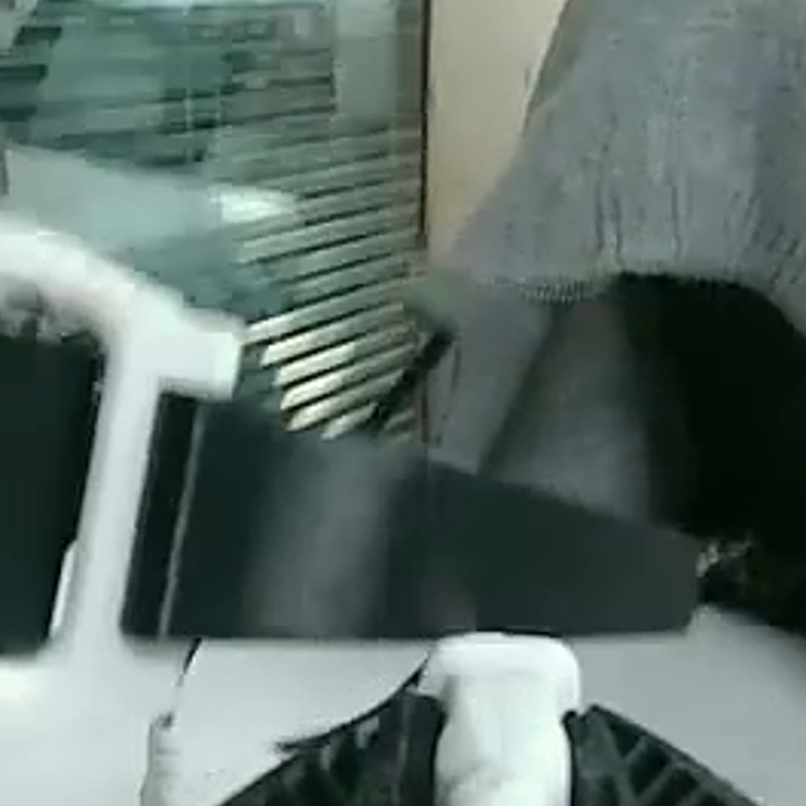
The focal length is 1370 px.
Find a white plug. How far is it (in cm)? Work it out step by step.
Location: (508, 688)
Edge pixels: (438, 799), (569, 799)
Size in the image = 569 - 438 = 131 px
Actual size ≈ 1.2 cm
Depth = focal length * actual size / size in the image = 1370 * 1.2 / 131 = 12.5 cm
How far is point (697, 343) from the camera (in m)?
0.539
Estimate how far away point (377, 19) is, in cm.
126.8
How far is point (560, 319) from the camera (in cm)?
54.1
